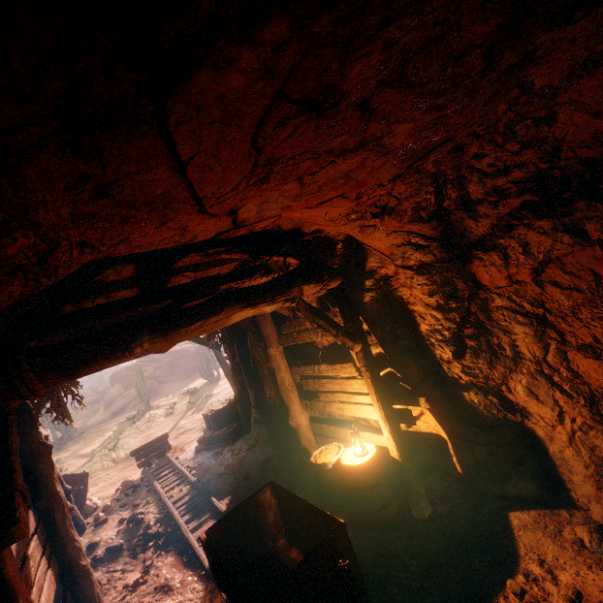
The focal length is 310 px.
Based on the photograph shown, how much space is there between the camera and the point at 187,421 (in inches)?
651

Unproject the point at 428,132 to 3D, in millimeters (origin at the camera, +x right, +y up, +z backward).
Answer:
(953, 1262, -2307)

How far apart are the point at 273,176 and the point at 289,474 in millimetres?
6575

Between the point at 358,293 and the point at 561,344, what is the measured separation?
2316 millimetres

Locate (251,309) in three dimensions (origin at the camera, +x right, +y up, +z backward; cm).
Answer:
(-56, -10, -350)

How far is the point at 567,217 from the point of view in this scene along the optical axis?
8.96ft

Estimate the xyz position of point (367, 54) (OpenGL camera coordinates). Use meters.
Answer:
(0.28, 1.04, -1.30)

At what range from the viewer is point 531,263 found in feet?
10.1

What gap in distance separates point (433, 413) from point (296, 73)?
189 inches

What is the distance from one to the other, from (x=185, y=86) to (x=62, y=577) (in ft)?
20.5

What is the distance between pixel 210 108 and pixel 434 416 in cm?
494

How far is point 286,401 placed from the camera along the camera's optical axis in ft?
22.2

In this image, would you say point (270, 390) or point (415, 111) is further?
point (270, 390)

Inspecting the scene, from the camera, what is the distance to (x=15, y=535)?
2350 millimetres

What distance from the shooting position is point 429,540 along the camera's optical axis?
4.17 metres

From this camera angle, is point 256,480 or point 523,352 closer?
point 523,352

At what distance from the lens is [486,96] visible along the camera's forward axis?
7.02 feet

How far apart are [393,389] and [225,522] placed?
2815 millimetres

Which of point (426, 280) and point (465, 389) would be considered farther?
point (465, 389)

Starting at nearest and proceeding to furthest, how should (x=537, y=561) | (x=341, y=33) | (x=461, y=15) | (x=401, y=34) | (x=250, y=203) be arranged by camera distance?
(x=341, y=33), (x=401, y=34), (x=461, y=15), (x=250, y=203), (x=537, y=561)

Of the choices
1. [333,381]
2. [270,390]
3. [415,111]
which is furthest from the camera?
[270,390]

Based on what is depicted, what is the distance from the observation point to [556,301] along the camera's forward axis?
9.93 feet

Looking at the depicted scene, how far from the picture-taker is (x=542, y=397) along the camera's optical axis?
354 centimetres
